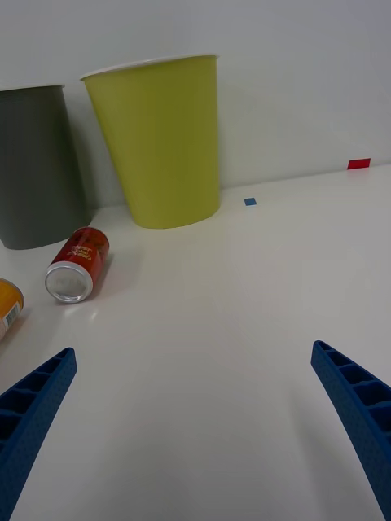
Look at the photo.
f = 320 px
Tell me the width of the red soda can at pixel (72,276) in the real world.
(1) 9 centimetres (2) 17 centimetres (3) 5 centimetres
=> 3
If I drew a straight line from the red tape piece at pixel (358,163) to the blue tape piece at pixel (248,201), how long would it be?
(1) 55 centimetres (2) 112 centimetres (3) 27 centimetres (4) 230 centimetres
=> 3
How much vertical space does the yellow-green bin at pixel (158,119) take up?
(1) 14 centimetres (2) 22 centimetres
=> 2
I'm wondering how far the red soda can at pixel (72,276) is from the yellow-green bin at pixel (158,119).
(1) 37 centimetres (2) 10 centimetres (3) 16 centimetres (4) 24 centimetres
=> 4
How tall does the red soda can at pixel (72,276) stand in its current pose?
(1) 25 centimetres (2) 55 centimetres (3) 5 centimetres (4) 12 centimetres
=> 3
